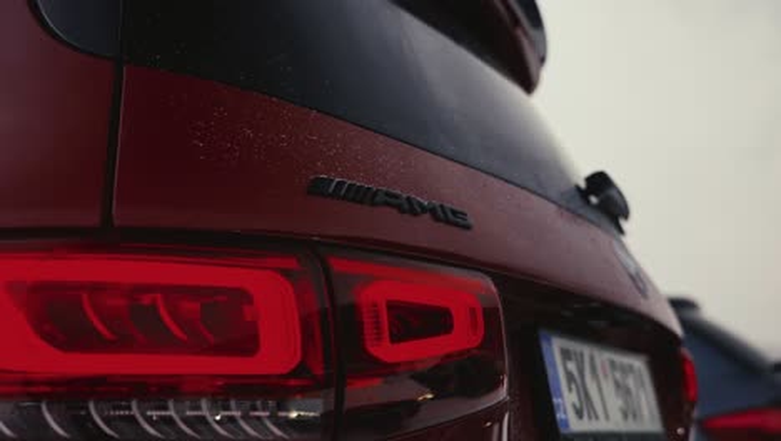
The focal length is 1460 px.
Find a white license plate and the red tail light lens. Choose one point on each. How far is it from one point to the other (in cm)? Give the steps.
White license plate: at (599, 388), depth ≈ 171.7 cm
Red tail light lens: at (418, 319), depth ≈ 127.1 cm
Gap across the image ≈ 24.9 cm
Depth gap = 171.7 - 127.1 = 44.6 cm
Total distance = sqrt(gap across the image^2 + depth gap^2) = sqrt(24.9^2 + 44.6^2) = 51.1 cm
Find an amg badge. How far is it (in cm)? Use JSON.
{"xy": [387, 199], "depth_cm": 133.5}
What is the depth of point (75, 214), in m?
1.169
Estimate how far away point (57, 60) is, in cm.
123.2
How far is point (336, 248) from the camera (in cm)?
125.4
